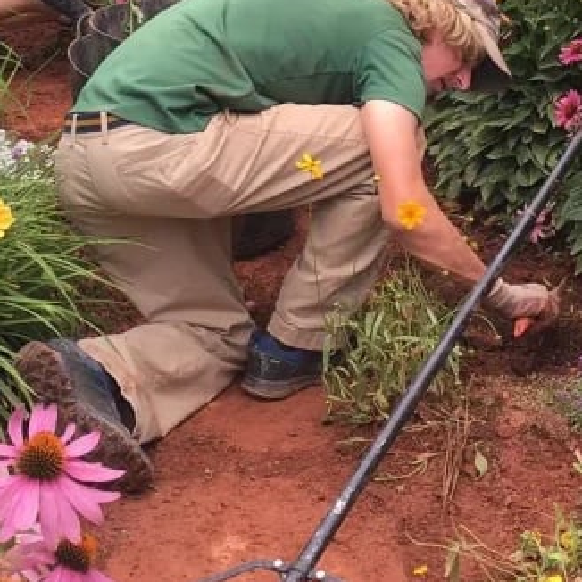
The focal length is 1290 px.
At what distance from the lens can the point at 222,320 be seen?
3.48m

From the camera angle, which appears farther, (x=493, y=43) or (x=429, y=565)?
(x=493, y=43)

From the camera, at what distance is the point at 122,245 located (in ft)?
11.4

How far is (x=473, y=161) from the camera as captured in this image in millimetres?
3957

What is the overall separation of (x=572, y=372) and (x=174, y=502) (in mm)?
1042

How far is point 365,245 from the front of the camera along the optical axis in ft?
11.1

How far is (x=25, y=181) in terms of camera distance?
3.50 m

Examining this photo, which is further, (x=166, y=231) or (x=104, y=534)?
(x=166, y=231)

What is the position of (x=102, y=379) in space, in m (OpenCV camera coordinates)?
(-0.45, 0.21, 3.14)

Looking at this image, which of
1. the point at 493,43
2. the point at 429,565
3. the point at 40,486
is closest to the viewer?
the point at 40,486

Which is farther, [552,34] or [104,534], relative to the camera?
[552,34]

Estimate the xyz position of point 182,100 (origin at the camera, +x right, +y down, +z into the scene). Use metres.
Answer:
(-0.27, -0.48, 3.24)

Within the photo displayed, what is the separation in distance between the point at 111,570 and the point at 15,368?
521 mm

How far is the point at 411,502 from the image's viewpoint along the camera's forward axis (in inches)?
116

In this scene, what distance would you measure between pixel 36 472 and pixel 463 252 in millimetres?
1945

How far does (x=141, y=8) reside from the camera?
447 cm

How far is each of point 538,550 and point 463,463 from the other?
464mm

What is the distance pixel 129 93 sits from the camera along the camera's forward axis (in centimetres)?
328

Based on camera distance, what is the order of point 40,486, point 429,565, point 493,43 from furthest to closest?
point 493,43 > point 429,565 > point 40,486

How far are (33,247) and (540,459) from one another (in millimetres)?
1387

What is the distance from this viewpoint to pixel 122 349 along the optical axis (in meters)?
3.25

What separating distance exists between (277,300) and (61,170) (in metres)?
0.68

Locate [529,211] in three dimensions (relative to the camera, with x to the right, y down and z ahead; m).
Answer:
(0.56, -0.19, 2.99)
